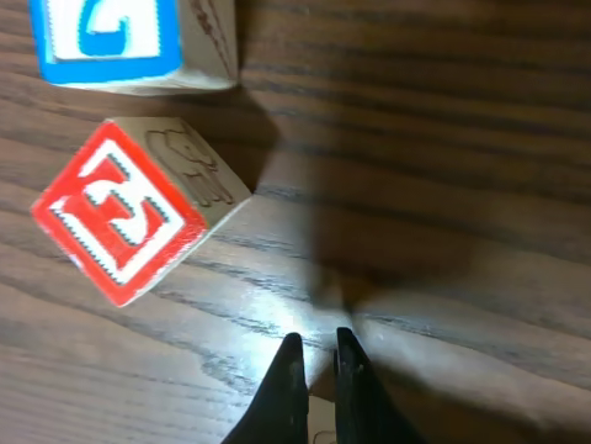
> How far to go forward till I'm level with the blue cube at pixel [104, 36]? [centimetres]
0.9 centimeters
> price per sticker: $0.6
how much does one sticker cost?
one sticker costs $0.6.
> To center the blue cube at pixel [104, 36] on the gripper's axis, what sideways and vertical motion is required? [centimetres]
3.8 centimeters left and 7.2 centimeters up
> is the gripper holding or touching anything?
i can't tell for sure, but part of a pale wooden thing shows between the fingers at the bottom edge.
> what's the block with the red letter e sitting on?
it's sitting on a dark wooden surface with visible grain.
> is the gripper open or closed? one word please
open
